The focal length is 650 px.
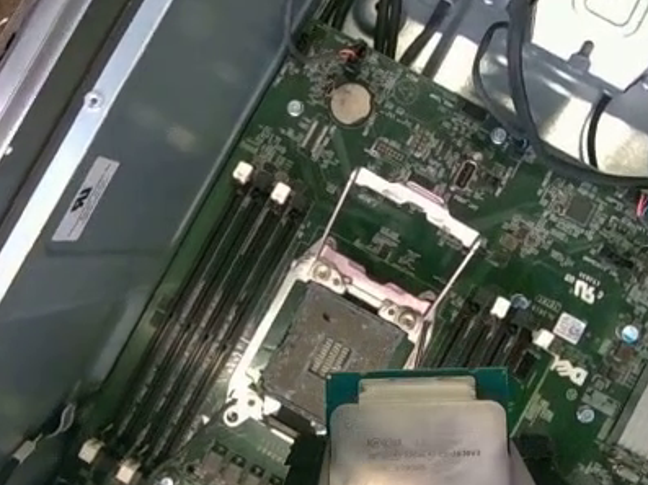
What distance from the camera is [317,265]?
31.1 cm

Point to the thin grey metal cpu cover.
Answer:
[403,214]

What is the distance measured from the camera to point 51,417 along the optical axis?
305 millimetres

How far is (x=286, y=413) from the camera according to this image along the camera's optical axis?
31.6cm

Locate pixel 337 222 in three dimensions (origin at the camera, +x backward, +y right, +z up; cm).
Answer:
(-31.7, 0.7, 1.0)

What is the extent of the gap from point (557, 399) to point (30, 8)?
0.34 meters

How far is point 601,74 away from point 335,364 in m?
0.18

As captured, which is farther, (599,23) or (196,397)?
(196,397)

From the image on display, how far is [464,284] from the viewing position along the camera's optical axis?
12.24 inches

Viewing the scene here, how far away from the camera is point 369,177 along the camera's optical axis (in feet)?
1.03

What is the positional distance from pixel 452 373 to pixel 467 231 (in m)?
0.15

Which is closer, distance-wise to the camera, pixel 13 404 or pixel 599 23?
pixel 599 23

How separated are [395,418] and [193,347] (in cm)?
18.6

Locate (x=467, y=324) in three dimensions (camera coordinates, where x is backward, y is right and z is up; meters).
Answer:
(-0.306, 0.069, -0.039)

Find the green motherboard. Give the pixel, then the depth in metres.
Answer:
(601, 302), 0.304 metres

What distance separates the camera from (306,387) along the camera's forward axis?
0.32m

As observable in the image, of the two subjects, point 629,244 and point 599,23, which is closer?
point 599,23

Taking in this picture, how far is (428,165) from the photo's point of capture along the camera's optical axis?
0.31 metres

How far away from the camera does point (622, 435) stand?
29.5cm
